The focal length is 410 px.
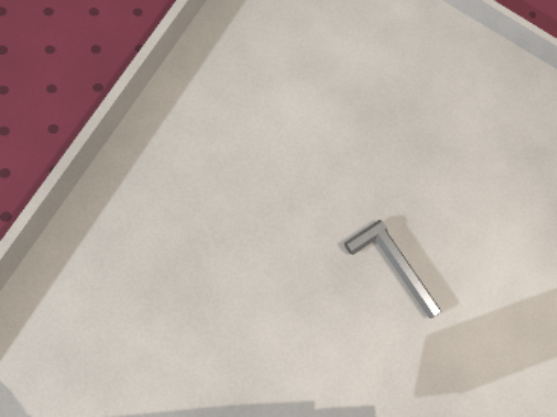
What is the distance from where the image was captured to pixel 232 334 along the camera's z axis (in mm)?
128

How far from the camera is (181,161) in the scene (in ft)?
0.472

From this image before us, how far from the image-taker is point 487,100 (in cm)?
15.2

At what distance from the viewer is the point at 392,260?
0.132 meters

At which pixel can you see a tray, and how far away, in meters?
(301, 338), 0.128 meters

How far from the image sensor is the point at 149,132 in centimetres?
14.6

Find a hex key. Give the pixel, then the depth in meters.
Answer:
(396, 261), 0.131 meters
